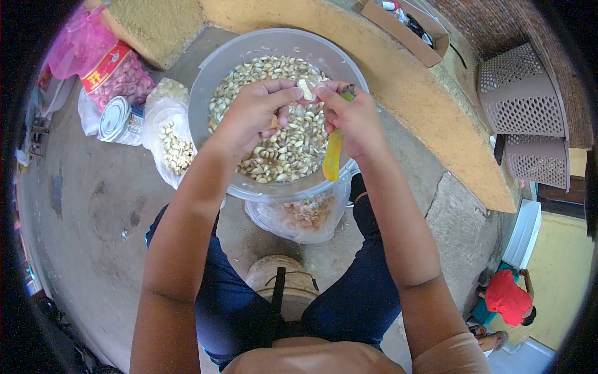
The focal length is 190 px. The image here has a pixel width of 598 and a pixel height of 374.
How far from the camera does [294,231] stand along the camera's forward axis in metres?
0.597

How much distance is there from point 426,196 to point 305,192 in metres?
0.743

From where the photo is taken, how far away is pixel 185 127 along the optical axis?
20.75 inches

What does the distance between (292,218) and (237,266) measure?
1.131 feet

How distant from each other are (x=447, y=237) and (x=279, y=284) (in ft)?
3.473

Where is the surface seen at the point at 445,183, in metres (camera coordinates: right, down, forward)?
(0.823, -0.052, 0.929)

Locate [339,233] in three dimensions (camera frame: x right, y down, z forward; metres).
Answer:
(0.140, 0.174, 0.801)

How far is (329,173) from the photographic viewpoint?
0.292 meters

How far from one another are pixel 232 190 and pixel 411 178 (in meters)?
0.821

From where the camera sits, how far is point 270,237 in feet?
2.443

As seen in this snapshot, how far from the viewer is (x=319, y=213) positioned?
1.992 ft

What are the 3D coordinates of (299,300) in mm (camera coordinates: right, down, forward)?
(-19, 273, 432)

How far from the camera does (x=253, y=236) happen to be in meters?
0.730

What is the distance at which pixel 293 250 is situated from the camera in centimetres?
76.8

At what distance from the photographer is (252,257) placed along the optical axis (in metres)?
0.732

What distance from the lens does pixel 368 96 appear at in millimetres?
203
